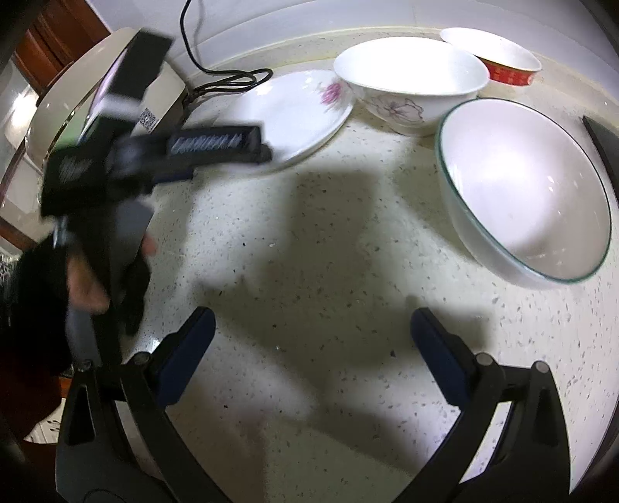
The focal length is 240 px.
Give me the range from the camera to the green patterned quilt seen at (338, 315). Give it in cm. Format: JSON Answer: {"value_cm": null}
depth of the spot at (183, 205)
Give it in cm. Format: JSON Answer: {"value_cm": 20.6}
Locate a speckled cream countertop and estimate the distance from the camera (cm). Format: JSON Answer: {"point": [309, 271], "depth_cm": 13.2}
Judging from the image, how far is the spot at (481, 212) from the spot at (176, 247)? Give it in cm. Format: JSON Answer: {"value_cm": 22.6}
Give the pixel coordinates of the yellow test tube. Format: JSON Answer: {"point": null}
